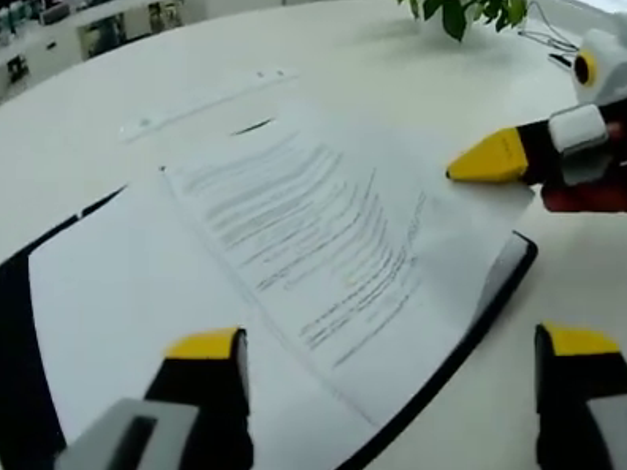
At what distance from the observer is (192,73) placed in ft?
1.719

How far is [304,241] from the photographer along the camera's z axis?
25.1cm

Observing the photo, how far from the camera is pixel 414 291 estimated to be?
0.214 metres

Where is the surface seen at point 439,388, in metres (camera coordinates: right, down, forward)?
(0.069, 0.096, 0.178)

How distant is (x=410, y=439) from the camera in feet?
0.523

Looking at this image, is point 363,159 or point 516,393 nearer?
point 516,393

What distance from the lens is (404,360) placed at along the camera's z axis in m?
0.184

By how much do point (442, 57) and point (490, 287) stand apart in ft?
1.783

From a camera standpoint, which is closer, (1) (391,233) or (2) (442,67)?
(1) (391,233)

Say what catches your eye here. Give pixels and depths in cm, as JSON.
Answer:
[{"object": "printed page", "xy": [309, 233], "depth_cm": 25.6}]

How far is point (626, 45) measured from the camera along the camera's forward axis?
12.0 cm

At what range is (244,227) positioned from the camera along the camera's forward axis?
26.4 centimetres

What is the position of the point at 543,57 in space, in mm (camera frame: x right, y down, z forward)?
(602, -466, 641)

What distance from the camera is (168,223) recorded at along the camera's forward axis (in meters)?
0.270

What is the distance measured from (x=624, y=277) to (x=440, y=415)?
0.212 m

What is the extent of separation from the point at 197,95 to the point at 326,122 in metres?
0.223

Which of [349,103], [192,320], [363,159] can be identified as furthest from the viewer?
[349,103]

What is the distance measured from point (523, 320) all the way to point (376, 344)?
10.8 centimetres
